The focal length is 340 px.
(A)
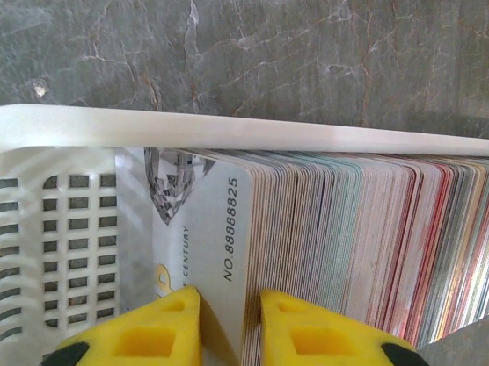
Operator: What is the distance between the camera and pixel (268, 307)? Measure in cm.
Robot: 7.9
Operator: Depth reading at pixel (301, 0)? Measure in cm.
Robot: 13.8
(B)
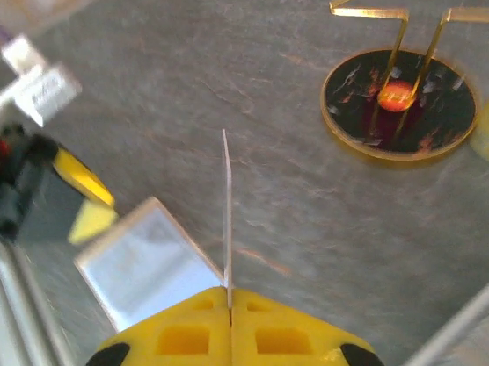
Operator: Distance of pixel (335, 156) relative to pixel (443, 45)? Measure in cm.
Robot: 20.4
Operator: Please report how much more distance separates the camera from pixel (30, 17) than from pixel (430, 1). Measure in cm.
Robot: 16.1
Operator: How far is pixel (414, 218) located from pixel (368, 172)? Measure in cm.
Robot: 6.2
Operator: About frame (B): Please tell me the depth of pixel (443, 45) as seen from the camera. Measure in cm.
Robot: 41.3
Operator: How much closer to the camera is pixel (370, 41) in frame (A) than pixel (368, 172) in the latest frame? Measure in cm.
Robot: 18.5
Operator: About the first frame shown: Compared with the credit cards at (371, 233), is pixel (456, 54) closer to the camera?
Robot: No
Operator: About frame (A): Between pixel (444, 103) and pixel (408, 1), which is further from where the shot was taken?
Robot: pixel (444, 103)
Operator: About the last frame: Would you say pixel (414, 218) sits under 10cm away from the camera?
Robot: No
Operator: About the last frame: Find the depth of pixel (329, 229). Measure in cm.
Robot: 32.8
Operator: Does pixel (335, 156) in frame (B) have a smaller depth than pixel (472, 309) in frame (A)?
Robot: No
